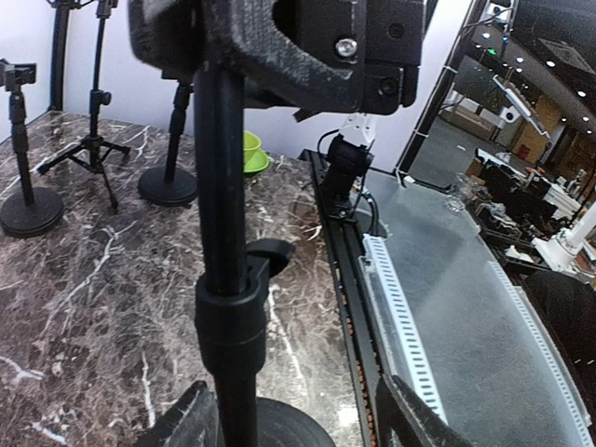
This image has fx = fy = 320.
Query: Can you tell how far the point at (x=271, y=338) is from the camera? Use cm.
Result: 36.7 centimetres
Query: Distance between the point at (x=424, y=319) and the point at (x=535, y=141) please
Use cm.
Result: 577.4 centimetres
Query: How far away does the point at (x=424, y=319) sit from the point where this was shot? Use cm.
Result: 46.4 centimetres
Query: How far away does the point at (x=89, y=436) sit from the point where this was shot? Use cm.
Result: 20.7 centimetres
